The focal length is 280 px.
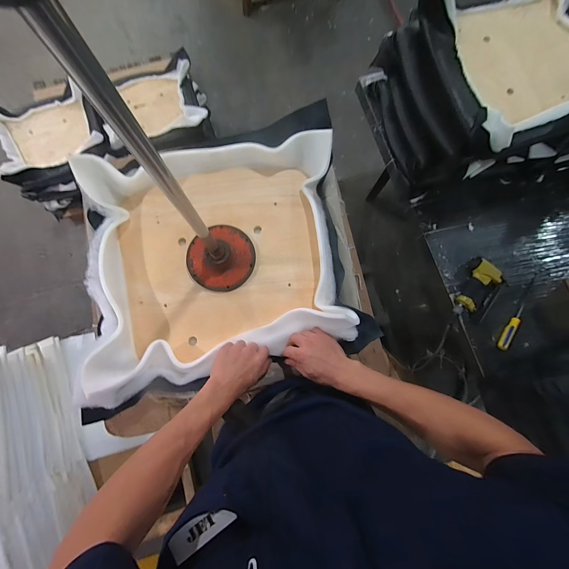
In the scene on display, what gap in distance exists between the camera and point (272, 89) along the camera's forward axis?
204.0cm

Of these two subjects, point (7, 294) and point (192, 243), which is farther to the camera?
point (7, 294)

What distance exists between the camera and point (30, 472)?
43.45 inches

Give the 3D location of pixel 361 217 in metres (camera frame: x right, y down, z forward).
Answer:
(0.553, -0.478, 1.979)

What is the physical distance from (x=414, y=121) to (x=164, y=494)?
45.01 inches

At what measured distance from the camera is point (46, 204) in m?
1.506

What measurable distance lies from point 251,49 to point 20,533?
304.4 centimetres

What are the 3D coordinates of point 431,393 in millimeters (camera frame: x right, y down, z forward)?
(221, 164, 418)

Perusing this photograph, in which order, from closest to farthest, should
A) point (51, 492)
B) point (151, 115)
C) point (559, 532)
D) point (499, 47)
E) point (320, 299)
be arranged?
1. point (559, 532)
2. point (320, 299)
3. point (499, 47)
4. point (51, 492)
5. point (151, 115)

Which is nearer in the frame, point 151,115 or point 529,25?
point 529,25

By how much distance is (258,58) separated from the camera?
2.138 metres

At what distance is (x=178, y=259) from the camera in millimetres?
608

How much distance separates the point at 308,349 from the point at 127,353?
1.231 ft

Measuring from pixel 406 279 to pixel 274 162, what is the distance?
1.500m

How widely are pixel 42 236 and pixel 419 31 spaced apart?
2.101 meters

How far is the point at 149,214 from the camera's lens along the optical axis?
0.632 metres

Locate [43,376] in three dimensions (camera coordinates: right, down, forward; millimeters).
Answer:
(-1104, 424, 1273)

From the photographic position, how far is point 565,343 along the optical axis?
1.039m

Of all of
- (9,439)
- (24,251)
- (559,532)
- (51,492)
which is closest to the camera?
(559,532)

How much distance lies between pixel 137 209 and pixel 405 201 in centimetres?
92.9

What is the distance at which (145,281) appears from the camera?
1.995 ft

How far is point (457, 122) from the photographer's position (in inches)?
30.11

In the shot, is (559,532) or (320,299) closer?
(559,532)
